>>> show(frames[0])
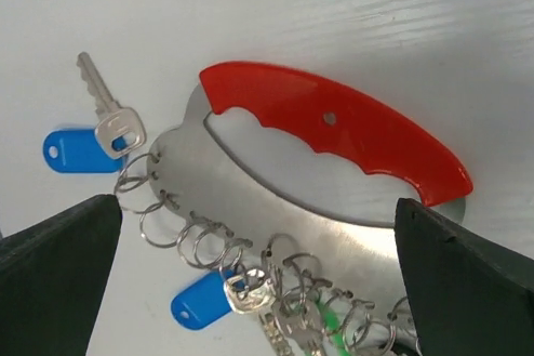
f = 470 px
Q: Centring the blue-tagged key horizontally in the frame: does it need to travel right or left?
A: right
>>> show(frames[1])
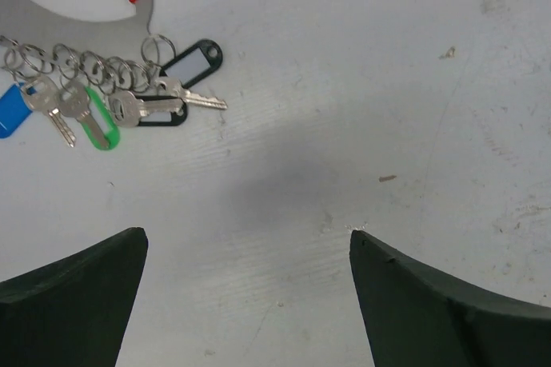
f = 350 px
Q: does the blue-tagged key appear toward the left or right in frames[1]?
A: left
